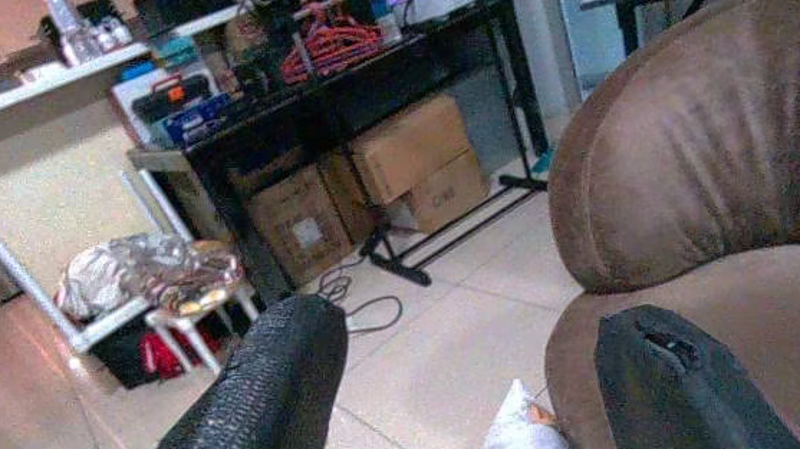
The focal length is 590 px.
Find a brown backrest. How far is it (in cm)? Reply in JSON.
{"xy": [731, 136], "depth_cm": 82.6}
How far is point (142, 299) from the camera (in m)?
1.968
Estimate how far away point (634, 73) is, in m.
0.859
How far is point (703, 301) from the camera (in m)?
0.784
